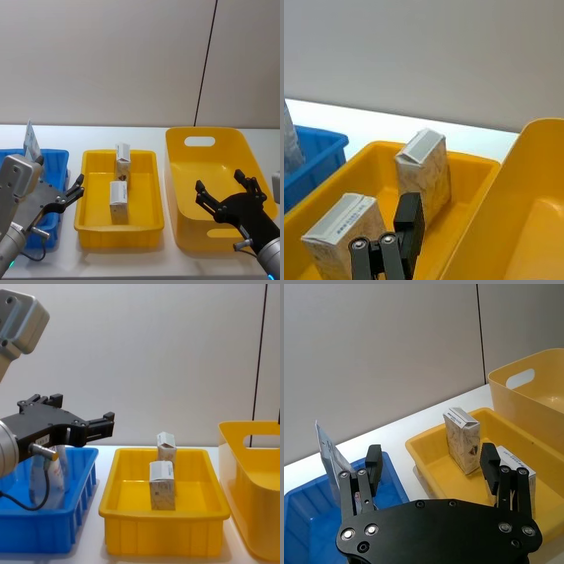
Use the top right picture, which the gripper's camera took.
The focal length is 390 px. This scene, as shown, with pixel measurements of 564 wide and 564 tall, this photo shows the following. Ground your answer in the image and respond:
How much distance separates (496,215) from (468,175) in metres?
0.102

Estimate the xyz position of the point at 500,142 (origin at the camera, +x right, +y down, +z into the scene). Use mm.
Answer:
(129, 4, 643)

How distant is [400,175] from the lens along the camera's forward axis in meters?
0.423

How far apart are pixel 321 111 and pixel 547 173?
1.586ft

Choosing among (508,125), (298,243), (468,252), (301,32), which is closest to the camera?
(468,252)

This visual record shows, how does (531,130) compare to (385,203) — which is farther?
(385,203)

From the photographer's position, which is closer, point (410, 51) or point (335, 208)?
point (335, 208)

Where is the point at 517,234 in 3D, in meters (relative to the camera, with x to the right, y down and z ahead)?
(0.108, 0.110, 0.438)

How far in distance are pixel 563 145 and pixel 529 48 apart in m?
0.201

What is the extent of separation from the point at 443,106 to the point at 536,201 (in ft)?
0.949

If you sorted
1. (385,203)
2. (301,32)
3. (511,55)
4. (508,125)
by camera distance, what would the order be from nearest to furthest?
(385,203) < (511,55) < (508,125) < (301,32)

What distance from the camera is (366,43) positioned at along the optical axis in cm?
72.4

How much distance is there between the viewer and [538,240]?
1.426 ft

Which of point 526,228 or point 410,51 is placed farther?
point 410,51

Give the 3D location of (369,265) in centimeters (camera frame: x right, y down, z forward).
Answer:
(-2.1, 4.9, 15.4)

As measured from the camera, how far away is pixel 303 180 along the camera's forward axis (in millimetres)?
484

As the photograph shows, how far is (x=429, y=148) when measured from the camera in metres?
0.427

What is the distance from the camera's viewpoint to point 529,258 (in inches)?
16.27

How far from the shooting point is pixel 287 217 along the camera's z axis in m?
0.409

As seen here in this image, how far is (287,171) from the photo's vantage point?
534mm

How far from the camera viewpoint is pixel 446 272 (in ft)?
0.930

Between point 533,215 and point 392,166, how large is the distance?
0.196 m
